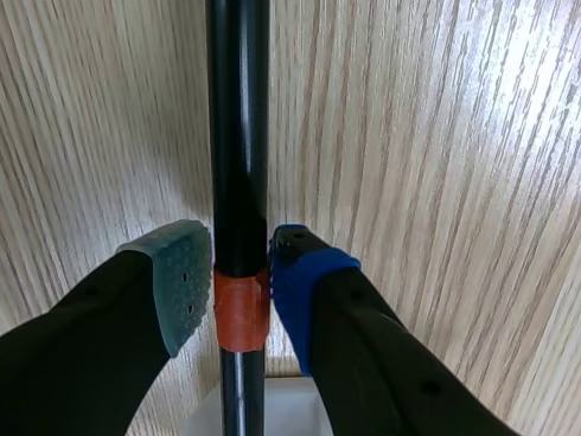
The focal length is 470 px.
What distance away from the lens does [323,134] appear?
0.375ft

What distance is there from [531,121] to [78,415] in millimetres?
114

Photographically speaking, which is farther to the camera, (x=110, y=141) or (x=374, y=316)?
(x=110, y=141)

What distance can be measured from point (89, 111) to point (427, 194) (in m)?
0.09

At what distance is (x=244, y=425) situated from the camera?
11.6 centimetres

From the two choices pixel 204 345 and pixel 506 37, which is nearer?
pixel 506 37

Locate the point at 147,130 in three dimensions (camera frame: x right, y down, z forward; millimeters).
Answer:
(-34, -21, 111)

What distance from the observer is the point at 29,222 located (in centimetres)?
12.1

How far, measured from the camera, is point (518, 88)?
4.32 inches

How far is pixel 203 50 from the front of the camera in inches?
4.02

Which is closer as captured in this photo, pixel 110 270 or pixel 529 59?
pixel 110 270

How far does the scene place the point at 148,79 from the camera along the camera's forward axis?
0.10 m

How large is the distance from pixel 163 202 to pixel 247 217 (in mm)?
37

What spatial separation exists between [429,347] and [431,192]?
0.06 meters

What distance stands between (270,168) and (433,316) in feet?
0.23

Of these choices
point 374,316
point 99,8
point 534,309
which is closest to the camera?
point 374,316

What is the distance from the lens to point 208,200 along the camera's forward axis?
0.398 feet

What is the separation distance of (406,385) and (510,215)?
0.09m

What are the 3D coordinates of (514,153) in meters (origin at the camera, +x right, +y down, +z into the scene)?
(0.057, -0.016, 0.118)

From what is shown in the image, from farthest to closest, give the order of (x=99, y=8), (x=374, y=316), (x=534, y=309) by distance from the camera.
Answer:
(x=534, y=309) > (x=99, y=8) > (x=374, y=316)

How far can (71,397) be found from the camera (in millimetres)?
65

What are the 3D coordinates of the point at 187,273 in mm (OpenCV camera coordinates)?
(-22, 12, 98)

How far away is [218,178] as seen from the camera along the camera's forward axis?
0.296 feet
